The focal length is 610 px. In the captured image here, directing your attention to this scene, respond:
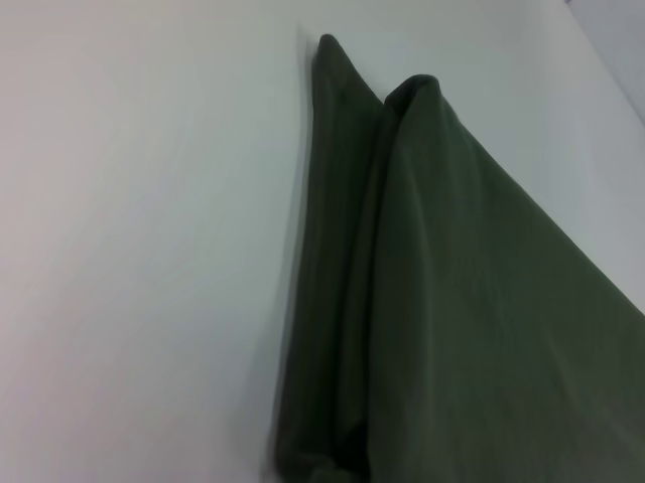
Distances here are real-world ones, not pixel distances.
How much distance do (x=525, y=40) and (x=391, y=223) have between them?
0.464 metres

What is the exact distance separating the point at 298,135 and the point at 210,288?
3.82 inches

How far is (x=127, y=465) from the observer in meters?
0.152

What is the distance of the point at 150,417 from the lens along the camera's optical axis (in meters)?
0.163

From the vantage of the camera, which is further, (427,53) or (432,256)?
(427,53)

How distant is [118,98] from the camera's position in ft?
0.640

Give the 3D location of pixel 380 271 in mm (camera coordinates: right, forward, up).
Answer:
(28, 260, -11)

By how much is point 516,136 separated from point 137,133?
380mm

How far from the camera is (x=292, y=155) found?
0.257 metres

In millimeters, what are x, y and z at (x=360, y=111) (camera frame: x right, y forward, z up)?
(23, 310, 68)

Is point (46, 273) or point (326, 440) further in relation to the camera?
point (326, 440)

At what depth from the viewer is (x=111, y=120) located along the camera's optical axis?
0.622 ft

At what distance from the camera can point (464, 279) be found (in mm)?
330

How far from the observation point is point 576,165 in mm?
623

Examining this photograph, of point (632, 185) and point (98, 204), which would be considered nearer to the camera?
point (98, 204)

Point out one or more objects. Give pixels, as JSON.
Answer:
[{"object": "shirt", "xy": [454, 301]}]

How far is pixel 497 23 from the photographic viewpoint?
0.590 meters

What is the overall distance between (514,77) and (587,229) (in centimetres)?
15.3
